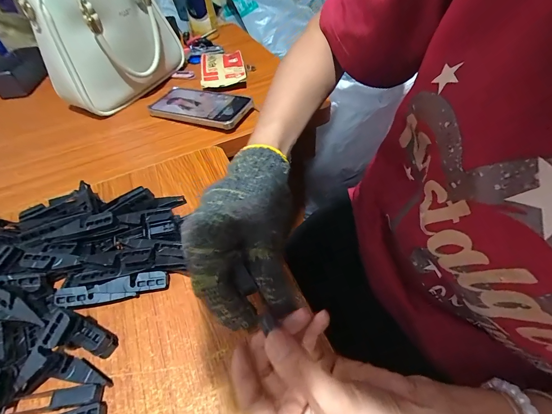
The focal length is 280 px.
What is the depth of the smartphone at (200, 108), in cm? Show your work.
Opposite edges: (156, 101), (246, 114)
Actual span across the line of sight ≈ 15.2 cm
Span in pixels = √((246 − 156)² + (114 − 101)²) = 91 px
Distance from the camera = focal length × actual span / span in pixels = 280 × 15.2 / 91 = 46.8 cm
